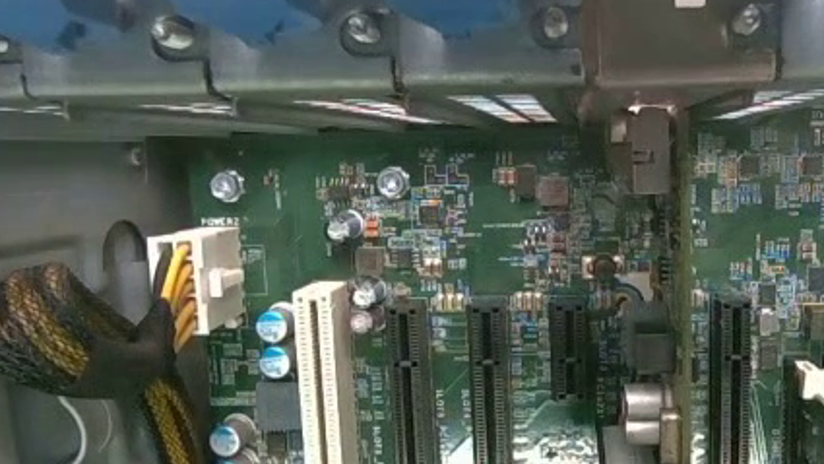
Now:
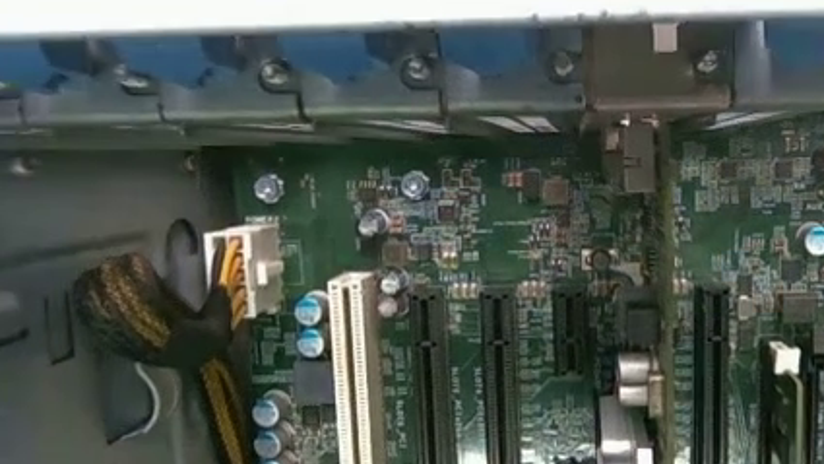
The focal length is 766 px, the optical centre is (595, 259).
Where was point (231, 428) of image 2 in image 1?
[184, 458]
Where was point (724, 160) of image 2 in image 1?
[744, 154]
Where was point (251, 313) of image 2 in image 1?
[202, 329]
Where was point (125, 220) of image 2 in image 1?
[47, 223]
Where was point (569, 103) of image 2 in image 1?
[562, 76]
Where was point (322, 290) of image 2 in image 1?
[288, 302]
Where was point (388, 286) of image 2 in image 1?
[362, 298]
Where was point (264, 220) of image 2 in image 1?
[223, 222]
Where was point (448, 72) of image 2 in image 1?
[403, 33]
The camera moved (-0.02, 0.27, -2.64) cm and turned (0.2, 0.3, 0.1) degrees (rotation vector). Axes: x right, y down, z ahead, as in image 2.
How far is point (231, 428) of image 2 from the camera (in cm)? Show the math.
Same point in image 1: (184, 458)
Lens distortion: small
With the camera's turn undone = (184, 458) rotated by (-0.2, -0.3, -0.1) degrees = (179, 462)
Disparity in x = 179 - 231 = -52 px
Pixels from centre = 179 - 595 = -416 px
Depth = (focal length * move right - pixels from centre * move ahead) / disparity = (766 * (-0.02) - (-416) * (-2.64)) / (-52) = (-15.32 - 1098.24) / (-52) = -1113.56 / (-52) = 21.4 cm
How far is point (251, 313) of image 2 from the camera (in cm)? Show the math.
Same point in image 1: (202, 329)
Lens distortion: small
With the camera's turn undone = (202, 329) rotated by (-0.2, -0.3, -0.1) degrees = (197, 333)
Disparity in x = 197 - 251 = -54 px
Pixels from centre = 197 - 595 = -398 px
Depth = (focal length * move right - pixels from centre * move ahead) / disparity = (766 * (-0.02) - (-398) * (-2.64)) / (-54) = (-15.32 - 1050.72) / (-54) = -1066.04 / (-54) = 19.7 cm
